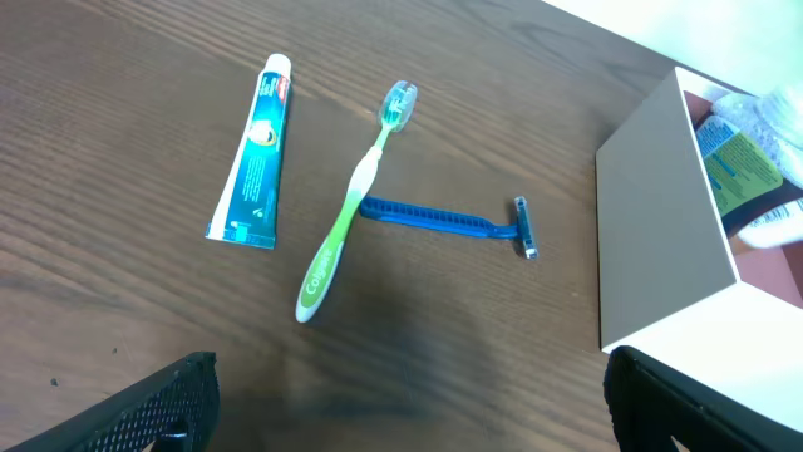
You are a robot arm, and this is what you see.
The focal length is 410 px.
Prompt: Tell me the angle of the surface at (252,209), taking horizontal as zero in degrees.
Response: 13

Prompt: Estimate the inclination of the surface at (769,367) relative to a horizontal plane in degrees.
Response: 89

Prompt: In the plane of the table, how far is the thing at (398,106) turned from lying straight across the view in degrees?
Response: 73

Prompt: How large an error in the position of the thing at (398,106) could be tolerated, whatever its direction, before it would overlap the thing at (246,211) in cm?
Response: 2.3

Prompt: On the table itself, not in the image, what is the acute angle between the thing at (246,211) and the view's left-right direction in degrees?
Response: 85

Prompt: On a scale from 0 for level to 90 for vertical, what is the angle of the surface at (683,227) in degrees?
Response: 86

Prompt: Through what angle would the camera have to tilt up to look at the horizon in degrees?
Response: 53

